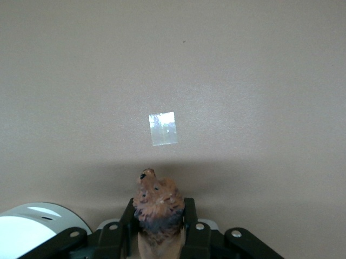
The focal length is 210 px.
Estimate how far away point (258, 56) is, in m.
0.198
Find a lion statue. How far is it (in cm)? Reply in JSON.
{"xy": [157, 205], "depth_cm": 12.1}
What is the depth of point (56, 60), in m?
0.200
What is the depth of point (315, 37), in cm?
19.8
